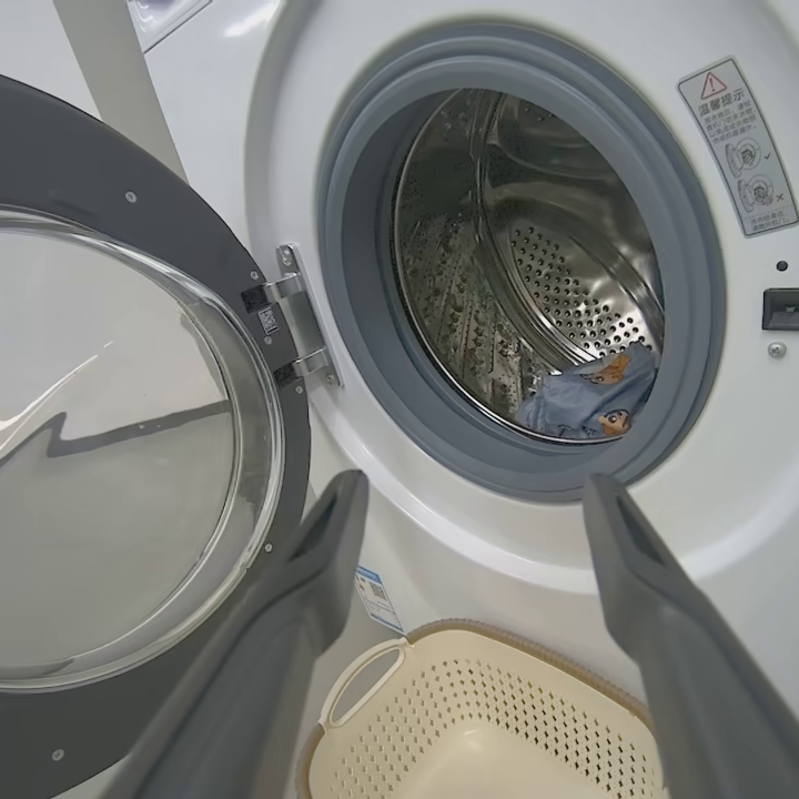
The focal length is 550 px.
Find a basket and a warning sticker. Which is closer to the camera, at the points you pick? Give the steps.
Basket: at (486, 719), depth: about 55.1 cm
Warning sticker: at (718, 95), depth: about 24.6 cm
Compare the depths: 24.6 < 55.1
Answer: warning sticker
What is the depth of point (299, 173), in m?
0.43
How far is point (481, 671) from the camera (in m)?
0.54
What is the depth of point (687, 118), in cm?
25.8
